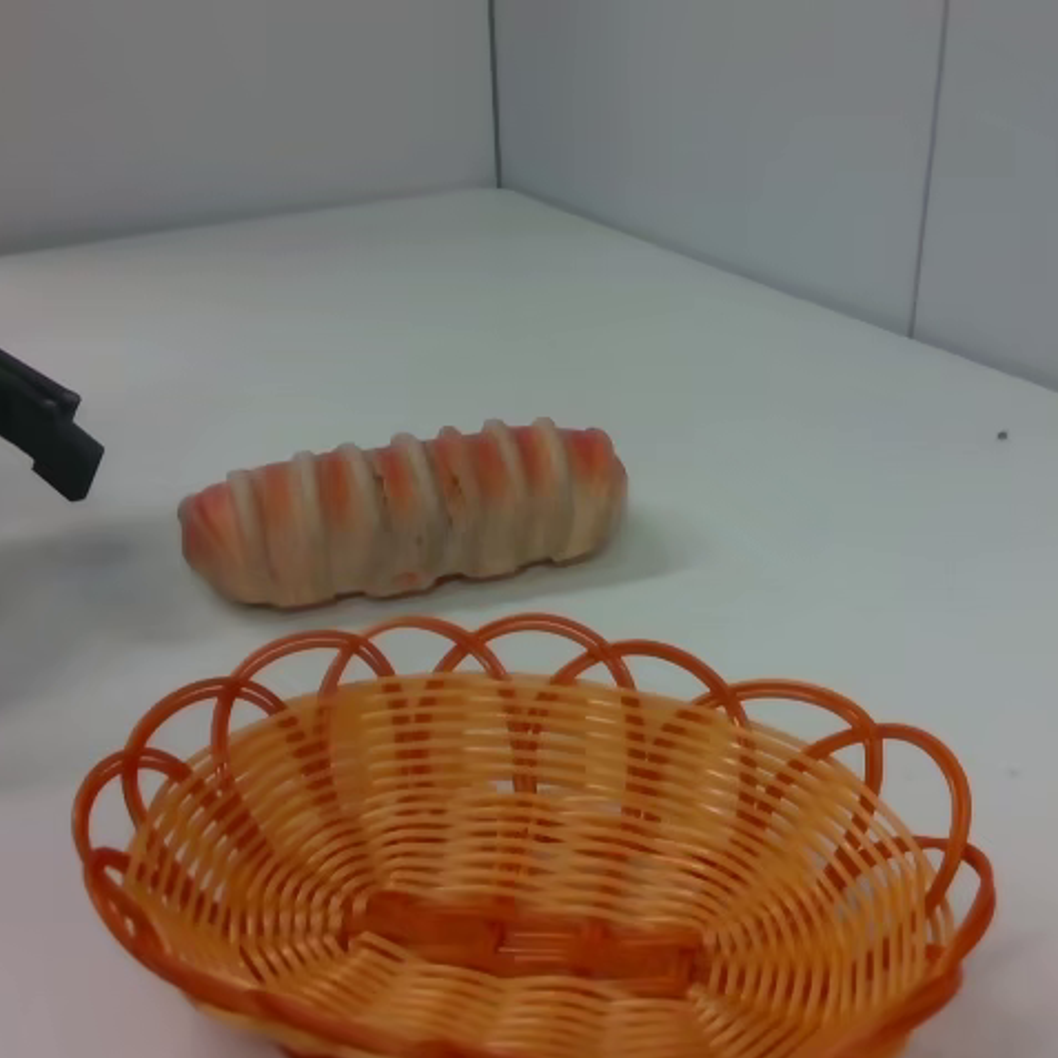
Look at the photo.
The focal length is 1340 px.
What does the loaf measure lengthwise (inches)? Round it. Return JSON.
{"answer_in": 6}
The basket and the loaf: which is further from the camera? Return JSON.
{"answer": "loaf"}
